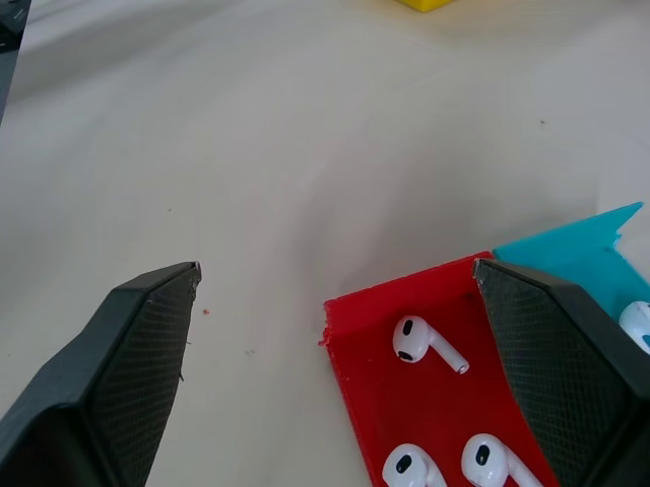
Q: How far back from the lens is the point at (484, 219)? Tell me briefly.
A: Estimated at 0.21m.
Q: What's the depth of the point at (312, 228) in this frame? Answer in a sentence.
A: I'd estimate 0.22m.
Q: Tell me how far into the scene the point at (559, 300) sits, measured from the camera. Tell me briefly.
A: 0.07m from the camera.
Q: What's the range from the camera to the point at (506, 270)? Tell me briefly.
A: 0.09m or so.
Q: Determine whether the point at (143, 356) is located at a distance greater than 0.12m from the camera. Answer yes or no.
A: No
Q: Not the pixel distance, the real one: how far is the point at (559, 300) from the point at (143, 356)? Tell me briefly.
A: Around 0.07m, point to point.
